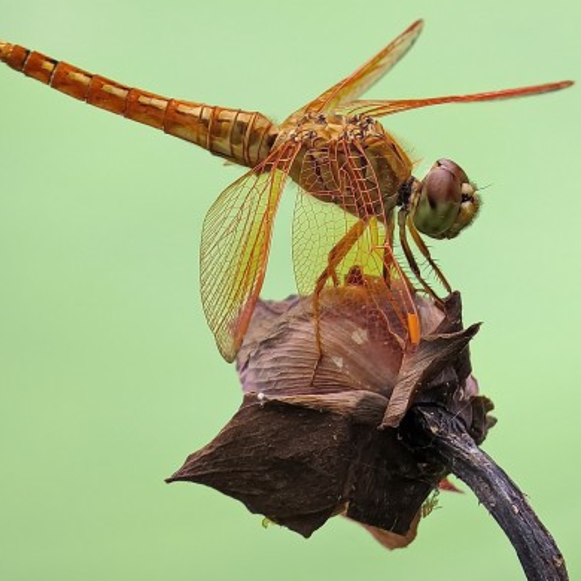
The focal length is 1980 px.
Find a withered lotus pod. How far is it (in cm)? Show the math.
Position in the image: (341, 411)
Edges: (231, 495), (461, 319)
Apparent size = sqrt((461 - 231)^2 + (495 - 319)^2) = 290 px
Physical size ≈ 1.8 cm
Distance = focal length * physical size / apparent size = 1980 * 1.8 / 290 = 12.3 cm
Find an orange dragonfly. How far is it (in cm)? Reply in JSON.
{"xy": [324, 172], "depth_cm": 15.6}
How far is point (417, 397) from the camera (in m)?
0.124
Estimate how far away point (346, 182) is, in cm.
15.5
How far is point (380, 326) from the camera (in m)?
0.132
